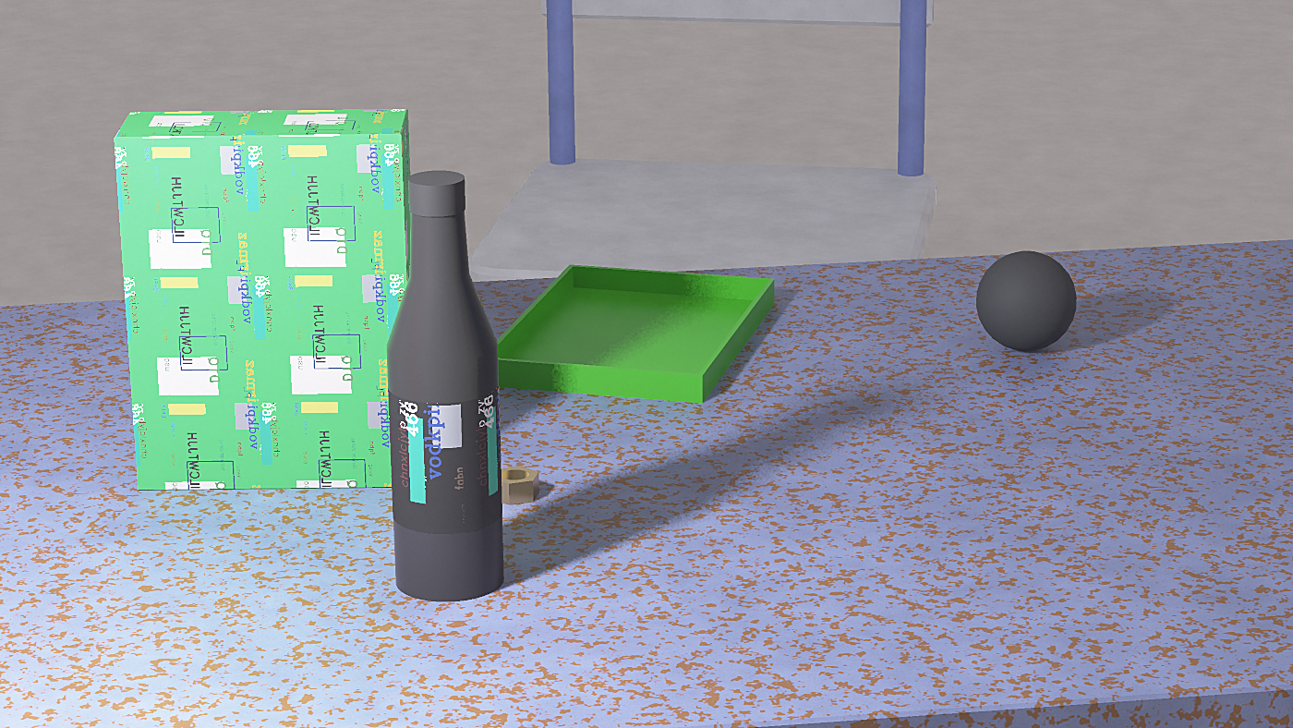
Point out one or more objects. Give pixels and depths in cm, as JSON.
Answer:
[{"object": "tray", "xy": [633, 333], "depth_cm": 212.3}, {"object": "nut", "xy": [519, 485], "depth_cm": 183.2}]

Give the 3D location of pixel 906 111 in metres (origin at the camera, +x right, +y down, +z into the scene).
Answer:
(0.276, -0.268, 3.316)

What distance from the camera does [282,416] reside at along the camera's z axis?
1.847 meters

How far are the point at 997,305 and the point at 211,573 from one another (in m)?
0.590

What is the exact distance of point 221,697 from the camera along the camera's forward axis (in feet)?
5.210

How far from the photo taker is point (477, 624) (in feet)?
5.482

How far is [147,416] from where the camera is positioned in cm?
184.7

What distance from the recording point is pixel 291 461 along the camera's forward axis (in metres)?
1.856

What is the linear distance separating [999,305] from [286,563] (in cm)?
55.0

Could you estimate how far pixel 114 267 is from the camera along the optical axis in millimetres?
4610

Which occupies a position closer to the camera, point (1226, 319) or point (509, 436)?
point (509, 436)

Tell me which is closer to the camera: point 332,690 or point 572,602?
point 332,690

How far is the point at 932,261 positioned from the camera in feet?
7.479

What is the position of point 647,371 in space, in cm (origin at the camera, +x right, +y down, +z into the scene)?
(0.1, 0.5, 200.0)

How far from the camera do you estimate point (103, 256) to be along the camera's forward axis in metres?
4.664

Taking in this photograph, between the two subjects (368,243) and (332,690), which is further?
(368,243)

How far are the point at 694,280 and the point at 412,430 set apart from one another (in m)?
0.555

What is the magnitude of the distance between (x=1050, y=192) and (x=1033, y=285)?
2.918m
